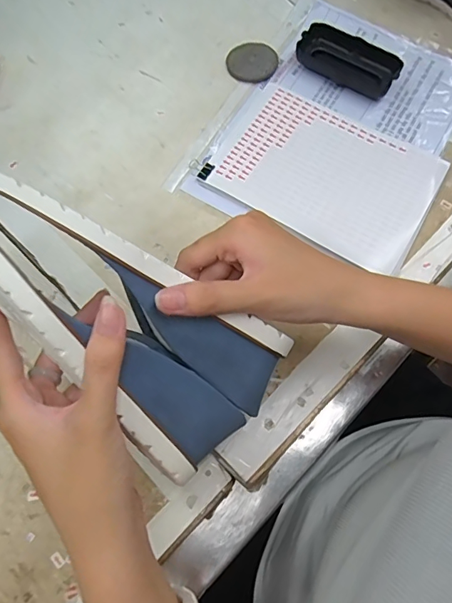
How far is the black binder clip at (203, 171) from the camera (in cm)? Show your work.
Endpoints: (208, 161), (196, 177)
Actual span ≈ 2.0 cm
Span in pixels = √((208 − 196)² + (177 − 161)²) = 20 px
Focal length ≈ 450 px
Distance = focal length × actual span / span in pixels = 450 × 2.0 / 20 = 45.0 cm
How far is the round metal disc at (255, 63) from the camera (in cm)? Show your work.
Endpoints: (225, 63), (278, 63)
Actual span ≈ 6.1 cm
Span in pixels = 278 − 225 = 53 px
Distance = focal length × actual span / span in pixels = 450 × 6.1 / 53 = 51.8 cm
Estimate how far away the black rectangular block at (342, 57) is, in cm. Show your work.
Endpoints: (302, 33), (396, 79)
Actual span ≈ 11.7 cm
Span in pixels = √((396 − 302)² + (79 − 33)²) = 105 px
Distance = focal length × actual span / span in pixels = 450 × 11.7 / 105 = 50.1 cm
